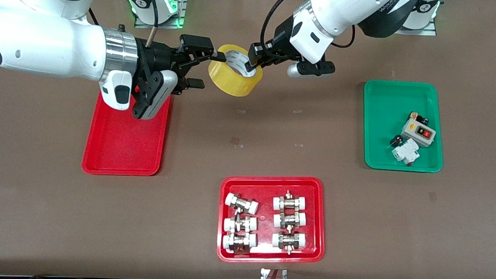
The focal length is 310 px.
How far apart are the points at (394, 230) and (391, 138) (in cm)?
31.2
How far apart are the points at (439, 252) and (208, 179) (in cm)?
78.7
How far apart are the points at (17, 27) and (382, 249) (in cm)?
102.3
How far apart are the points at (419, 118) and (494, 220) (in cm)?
40.7
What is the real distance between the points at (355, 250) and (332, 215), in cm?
12.7
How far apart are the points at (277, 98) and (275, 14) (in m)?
0.374
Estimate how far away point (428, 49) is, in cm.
123.3
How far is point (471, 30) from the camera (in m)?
1.262
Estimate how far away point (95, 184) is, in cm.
106.1
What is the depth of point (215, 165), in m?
1.084
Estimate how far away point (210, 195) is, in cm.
104.8
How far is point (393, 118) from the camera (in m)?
1.137
